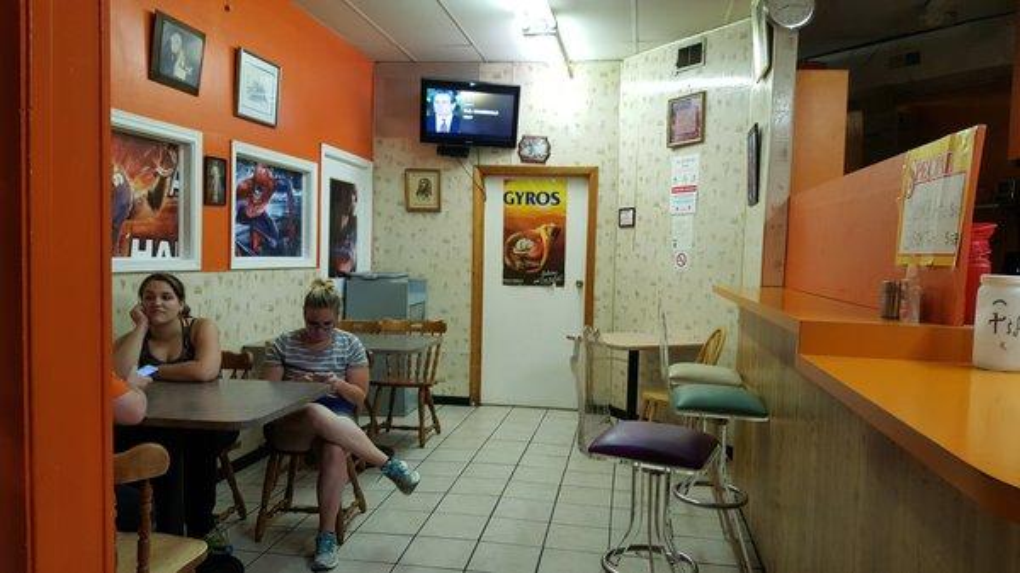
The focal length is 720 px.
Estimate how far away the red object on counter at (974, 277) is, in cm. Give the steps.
Edge pixels: (983, 222), (970, 324)
Real span ≈ 25.2 cm
Span in the image = √((983 − 970)² + (324 − 222)²) = 103 px
Depth = focal length × real span ÷ span in the image = 720 × 25.2 ÷ 103 = 176.2 cm
